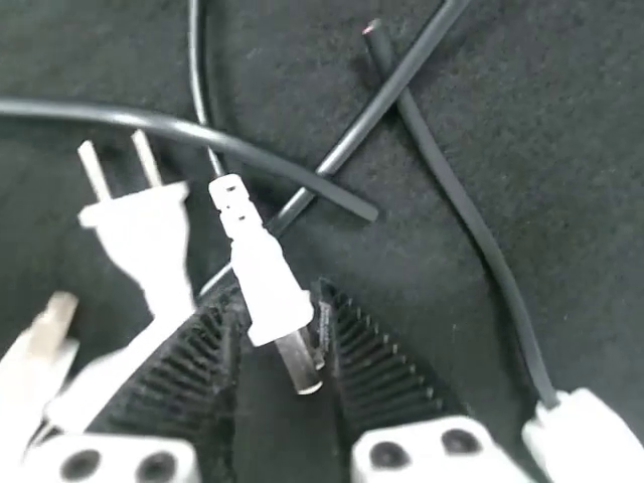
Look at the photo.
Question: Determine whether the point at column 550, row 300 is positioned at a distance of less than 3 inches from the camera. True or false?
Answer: false

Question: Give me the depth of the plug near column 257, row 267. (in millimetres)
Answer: Estimated at 111 millimetres.

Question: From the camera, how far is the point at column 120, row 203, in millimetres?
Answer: Around 110 millimetres.

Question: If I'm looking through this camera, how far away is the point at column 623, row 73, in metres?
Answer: Estimated at 0.135 metres.

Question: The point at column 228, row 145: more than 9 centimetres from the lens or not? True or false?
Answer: true

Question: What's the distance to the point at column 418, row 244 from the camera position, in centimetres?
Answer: 13.8 centimetres or so.

